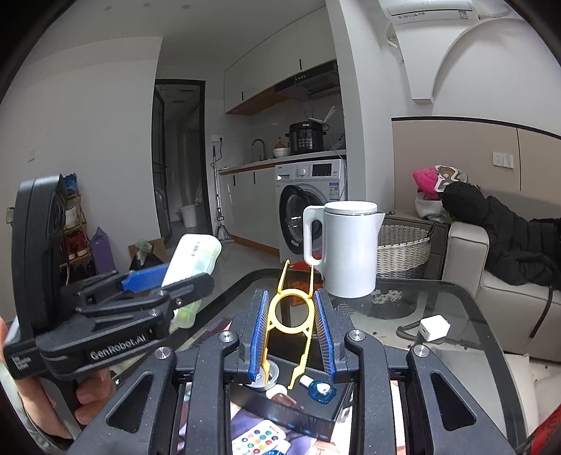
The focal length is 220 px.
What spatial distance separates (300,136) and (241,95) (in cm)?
123.9

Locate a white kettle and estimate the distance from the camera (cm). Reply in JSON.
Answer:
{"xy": [351, 249], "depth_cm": 48.4}

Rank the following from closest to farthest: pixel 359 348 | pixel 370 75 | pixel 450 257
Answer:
pixel 359 348 < pixel 450 257 < pixel 370 75

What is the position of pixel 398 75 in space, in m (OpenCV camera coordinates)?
(0.867, -1.342, 1.163)

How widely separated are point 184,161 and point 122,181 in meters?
2.100

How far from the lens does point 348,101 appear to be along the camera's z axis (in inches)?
41.55

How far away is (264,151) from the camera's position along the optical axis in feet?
8.157

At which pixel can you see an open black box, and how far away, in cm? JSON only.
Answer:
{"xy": [288, 413], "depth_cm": 18.0}

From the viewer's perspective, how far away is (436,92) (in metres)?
1.025

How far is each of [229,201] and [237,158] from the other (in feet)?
2.088

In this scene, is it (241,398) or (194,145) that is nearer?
(241,398)

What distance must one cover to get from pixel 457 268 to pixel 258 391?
2.724 ft

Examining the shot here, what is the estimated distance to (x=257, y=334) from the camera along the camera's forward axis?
83 millimetres

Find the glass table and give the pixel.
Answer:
(438, 298)

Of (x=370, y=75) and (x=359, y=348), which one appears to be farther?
(x=370, y=75)

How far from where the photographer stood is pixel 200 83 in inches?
78.82

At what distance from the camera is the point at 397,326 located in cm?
38.3

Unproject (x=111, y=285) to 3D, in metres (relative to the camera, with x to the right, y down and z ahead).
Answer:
(-0.154, 0.036, 0.134)

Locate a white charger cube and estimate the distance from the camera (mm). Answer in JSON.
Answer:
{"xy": [435, 327], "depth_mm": 323}

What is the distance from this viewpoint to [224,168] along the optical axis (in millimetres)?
2386

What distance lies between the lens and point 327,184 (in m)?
1.302
